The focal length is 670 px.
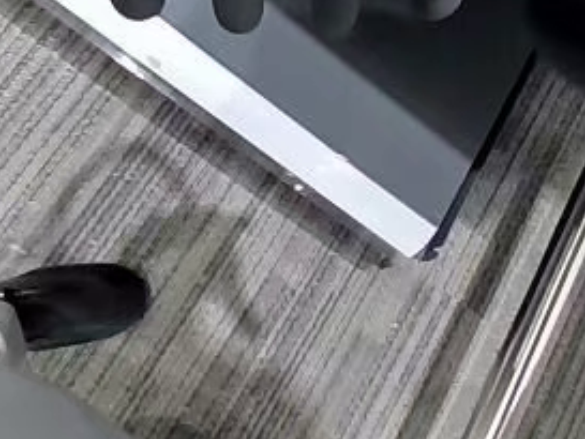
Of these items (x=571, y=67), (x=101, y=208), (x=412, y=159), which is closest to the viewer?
(x=571, y=67)

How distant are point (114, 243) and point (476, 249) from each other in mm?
384

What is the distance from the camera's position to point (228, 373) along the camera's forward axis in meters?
0.648

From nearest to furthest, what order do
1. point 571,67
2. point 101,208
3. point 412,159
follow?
point 571,67, point 412,159, point 101,208

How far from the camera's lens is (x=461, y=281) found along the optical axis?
28.77 inches

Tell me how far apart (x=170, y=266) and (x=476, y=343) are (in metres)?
0.342

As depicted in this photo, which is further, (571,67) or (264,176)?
(264,176)

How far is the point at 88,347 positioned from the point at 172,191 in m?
0.155

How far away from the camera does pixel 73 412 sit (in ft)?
0.575

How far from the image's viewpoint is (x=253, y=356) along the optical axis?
656mm

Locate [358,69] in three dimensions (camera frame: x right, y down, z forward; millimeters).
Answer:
(53, -120, 525)

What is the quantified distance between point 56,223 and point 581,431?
0.607 metres

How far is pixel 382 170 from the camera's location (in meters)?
0.530

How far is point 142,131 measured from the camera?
628mm

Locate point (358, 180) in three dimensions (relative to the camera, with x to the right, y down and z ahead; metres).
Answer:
(0.053, -0.031, 0.527)

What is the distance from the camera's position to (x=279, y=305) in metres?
0.666

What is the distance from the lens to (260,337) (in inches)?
25.94

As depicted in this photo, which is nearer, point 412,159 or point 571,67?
point 571,67

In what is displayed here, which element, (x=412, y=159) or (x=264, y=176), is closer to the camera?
(x=412, y=159)

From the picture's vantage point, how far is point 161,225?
0.632 m

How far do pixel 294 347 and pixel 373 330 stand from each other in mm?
86

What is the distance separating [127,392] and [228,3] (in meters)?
0.493

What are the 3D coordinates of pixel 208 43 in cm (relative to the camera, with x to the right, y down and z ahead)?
(-6.1, -12.9, 48.6)
